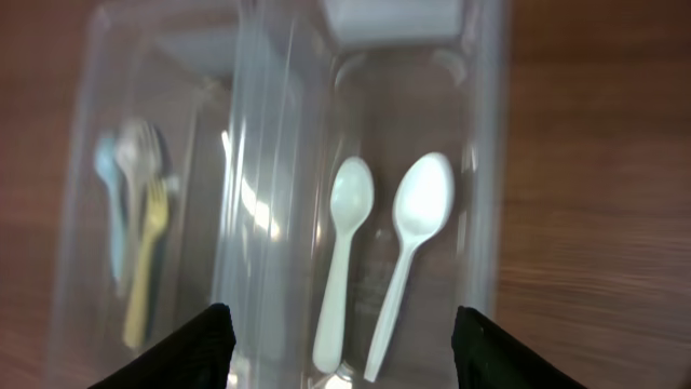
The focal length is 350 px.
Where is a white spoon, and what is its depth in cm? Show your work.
Pixel: (353, 185)
Edges: (317, 367), (360, 159)
Size in pixels = √((360 - 317)² + (367 - 159)²) = 212 px
Physical size ≈ 16.4 cm
Depth = focal length × physical size / size in pixels = 350 × 16.4 / 212 = 27.1 cm
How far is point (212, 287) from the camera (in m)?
0.308
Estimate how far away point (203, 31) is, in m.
0.339
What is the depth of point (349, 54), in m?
0.288
